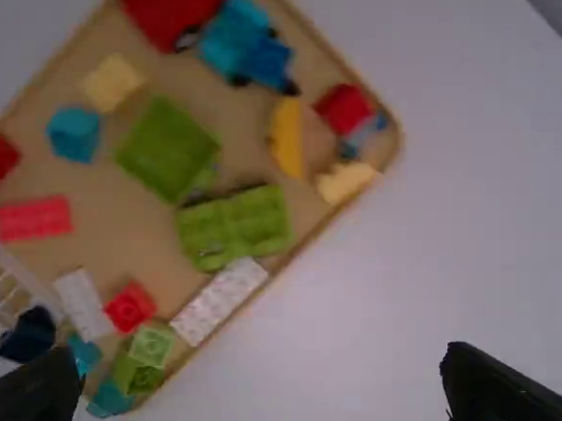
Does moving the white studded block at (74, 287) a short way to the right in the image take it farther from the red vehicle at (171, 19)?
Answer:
no
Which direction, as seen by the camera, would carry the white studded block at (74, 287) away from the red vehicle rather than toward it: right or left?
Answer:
left
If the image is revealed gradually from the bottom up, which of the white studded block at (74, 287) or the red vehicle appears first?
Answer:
the white studded block
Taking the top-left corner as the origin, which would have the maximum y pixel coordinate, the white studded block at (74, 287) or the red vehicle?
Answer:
the white studded block
